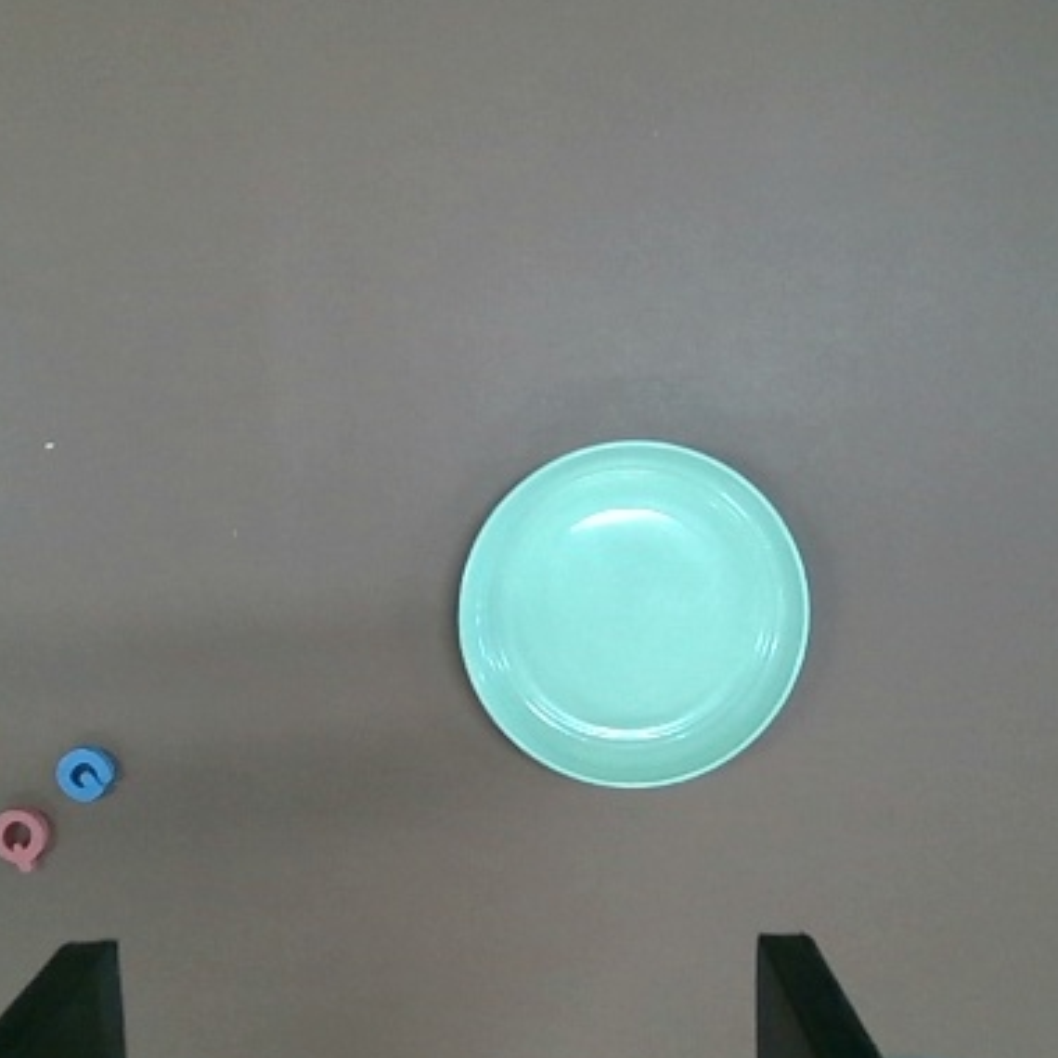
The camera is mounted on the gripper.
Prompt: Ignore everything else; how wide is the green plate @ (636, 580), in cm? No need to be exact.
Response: About 20 cm

